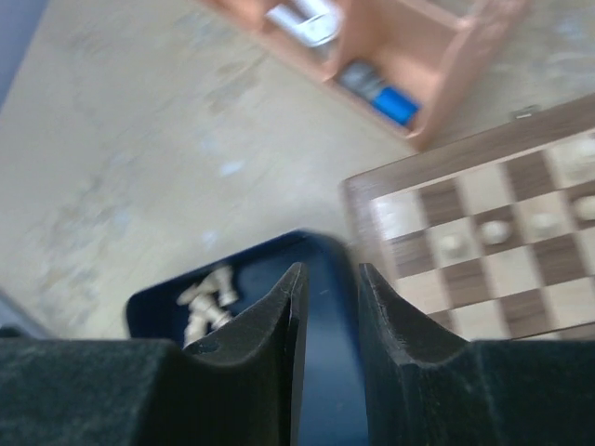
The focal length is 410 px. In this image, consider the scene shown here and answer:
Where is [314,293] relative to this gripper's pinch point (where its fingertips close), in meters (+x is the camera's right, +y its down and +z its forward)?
(0.002, 0.041, 0.189)

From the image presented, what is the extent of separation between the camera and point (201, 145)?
399mm

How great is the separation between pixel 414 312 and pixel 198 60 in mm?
384

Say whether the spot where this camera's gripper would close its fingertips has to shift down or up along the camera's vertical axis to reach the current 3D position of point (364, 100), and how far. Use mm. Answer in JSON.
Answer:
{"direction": "up", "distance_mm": 111}

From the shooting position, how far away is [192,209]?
39.6 centimetres

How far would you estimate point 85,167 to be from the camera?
0.455 meters

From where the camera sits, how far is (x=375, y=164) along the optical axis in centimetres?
33.0

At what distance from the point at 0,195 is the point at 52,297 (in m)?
0.147

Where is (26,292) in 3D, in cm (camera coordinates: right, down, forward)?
(-29.8, 7.7, 47.2)

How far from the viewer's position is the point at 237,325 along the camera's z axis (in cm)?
8.9

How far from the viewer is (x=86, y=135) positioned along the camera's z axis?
0.458 metres

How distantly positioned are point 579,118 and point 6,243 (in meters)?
0.579

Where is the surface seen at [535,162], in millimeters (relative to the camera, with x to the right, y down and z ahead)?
(162, -42, 260)

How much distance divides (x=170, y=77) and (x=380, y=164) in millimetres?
238

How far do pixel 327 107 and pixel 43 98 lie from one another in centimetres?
34.7

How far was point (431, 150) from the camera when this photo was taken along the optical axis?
0.289 metres

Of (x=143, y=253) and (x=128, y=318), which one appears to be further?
(x=143, y=253)

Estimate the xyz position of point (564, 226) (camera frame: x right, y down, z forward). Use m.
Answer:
(0.176, 0.002, 0.249)

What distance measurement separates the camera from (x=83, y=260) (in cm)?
44.4

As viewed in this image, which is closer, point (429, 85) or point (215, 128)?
point (429, 85)

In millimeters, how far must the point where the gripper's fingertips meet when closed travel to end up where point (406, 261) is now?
155

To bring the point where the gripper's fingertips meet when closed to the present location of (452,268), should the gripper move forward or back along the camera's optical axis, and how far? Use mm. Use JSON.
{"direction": "forward", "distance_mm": 126}

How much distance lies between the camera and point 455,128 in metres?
0.307

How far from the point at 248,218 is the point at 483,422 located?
343 mm

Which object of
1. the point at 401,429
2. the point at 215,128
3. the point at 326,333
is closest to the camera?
the point at 401,429

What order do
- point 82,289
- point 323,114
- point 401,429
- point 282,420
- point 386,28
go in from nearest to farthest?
point 401,429 < point 282,420 < point 386,28 < point 323,114 < point 82,289
